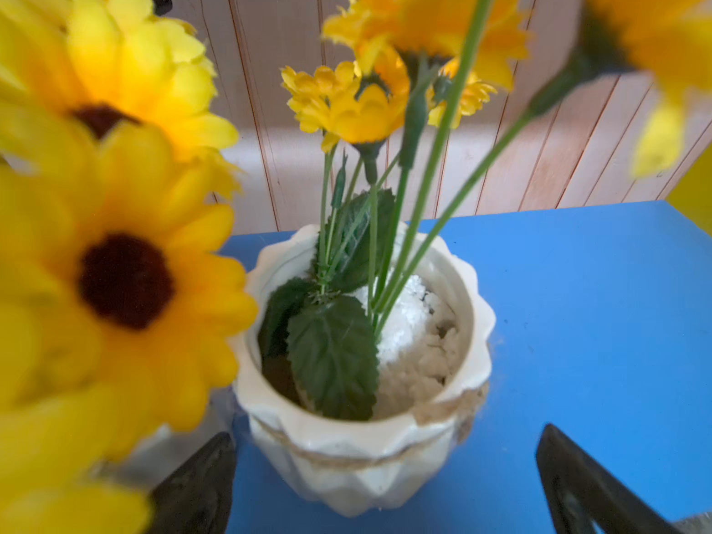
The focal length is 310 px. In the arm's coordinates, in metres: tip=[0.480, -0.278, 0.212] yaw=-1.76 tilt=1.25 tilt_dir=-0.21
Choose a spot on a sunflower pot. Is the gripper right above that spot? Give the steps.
Sunflower pot: pixel (358, 466)
Where the gripper would land: (386, 440)
Gap right in the image ≈ -0.008 m
Gap up in the image ≈ -0.011 m
Image right, in the arm's axes = (cos(yaw), sin(yaw)) = (cos(-1.76), sin(-1.76)) = (-0.188, -0.982)
Image up, in the arm's axes = (-sin(yaw), cos(yaw)) = (0.982, -0.188)
Move = gap right * image right + gap up * image up = -0.008 * (-0.188, -0.982) + (-0.011) * (0.982, -0.188) = (-0.009, 0.010) m
New position = tip + move = (0.480, -0.278) + (-0.009, 0.010) = (0.471, -0.268) m
Distance to move = sqrt((-0.009)^2 + 0.010^2) = 0.013 m
Lined up (within 0.02 m)? 0.013 < 0.02, so yes
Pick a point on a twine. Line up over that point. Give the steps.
Twine: pixel (462, 407)
Where the gripper would land: (386, 440)
Gap right in the image ≈ 0.018 m
Gap up in the image ≈ 0.000 m
Image right, in the arm's axes = (cos(yaw), sin(yaw)) = (cos(-1.76), sin(-1.76)) = (-0.188, -0.982)
Image up, in the arm's axes = (-sin(yaw), cos(yaw)) = (0.982, -0.188)
Move = gap right * image right + gap up * image up = 0.018 * (-0.188, -0.982) + 0.000 * (0.982, -0.188) = (-0.003, -0.018) m
New position = tip + move = (0.480, -0.278) + (-0.003, -0.018) = (0.477, -0.296) m
Distance to move = sqrt((-0.003)^2 + (-0.018)^2) = 0.018 m
Lined up to begin with (within 0.02 m)? 0.018 < 0.02, so yes
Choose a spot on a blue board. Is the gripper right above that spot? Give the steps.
Blue board: pixel (653, 348)
Where the gripper would land: (386, 440)
Gap right in the image ≈ 0.162 m
Gap up in the image ≈ 0.065 m
Image right, in the arm's axes = (cos(yaw), sin(yaw)) = (cos(-1.76), sin(-1.76)) = (-0.188, -0.982)
Image up, in the arm's axes = (-sin(yaw), cos(yaw)) = (0.982, -0.188)
Move = gap right * image right + gap up * image up = 0.162 * (-0.188, -0.982) + 0.065 * (0.982, -0.188) = (0.033, -0.171) m
New position = tip + move = (0.480, -0.278) + (0.033, -0.171) = (0.513, -0.449) m
Distance to move = sqrt(0.033^2 + (-0.171)^2) = 0.174 m
Lined up (within 0.02 m)? 0.174 >= 0.02, so no
